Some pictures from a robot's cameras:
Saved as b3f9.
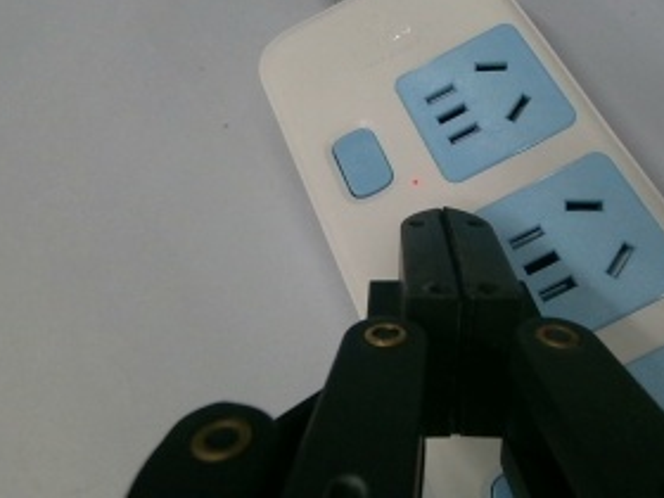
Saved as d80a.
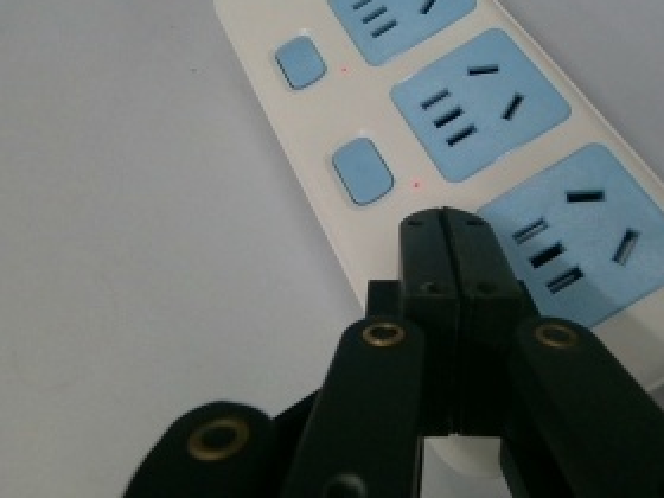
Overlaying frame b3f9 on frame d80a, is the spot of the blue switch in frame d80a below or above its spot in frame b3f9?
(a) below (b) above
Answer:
b
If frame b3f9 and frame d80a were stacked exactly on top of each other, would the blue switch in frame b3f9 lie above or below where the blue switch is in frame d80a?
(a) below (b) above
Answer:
a
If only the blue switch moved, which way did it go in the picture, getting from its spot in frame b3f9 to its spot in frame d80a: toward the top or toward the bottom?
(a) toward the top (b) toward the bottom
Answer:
a
